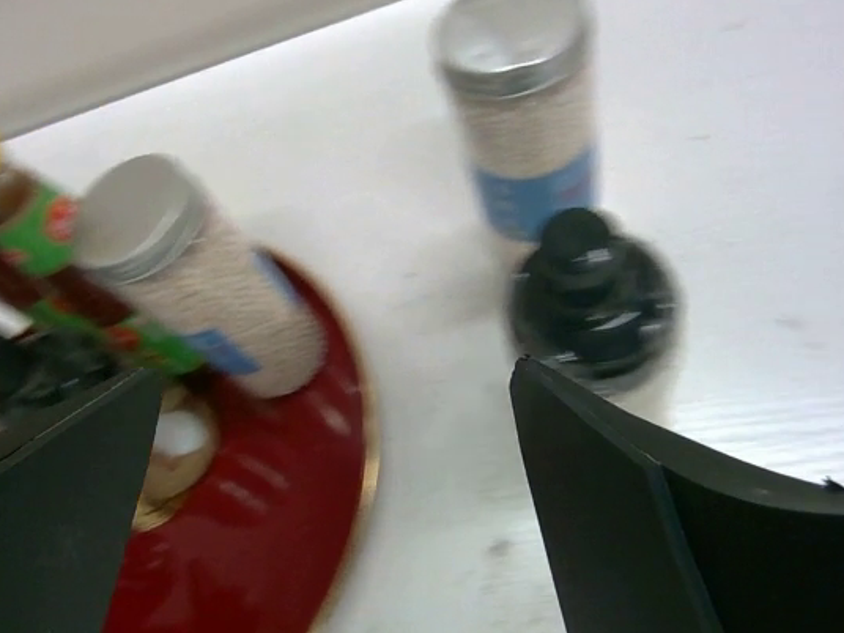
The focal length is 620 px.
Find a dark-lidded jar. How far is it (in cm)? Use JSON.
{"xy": [594, 307], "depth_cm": 19.8}
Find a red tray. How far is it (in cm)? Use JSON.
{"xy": [230, 584], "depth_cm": 31.6}
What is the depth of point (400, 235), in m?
0.392
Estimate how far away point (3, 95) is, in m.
0.629
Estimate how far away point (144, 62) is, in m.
0.601
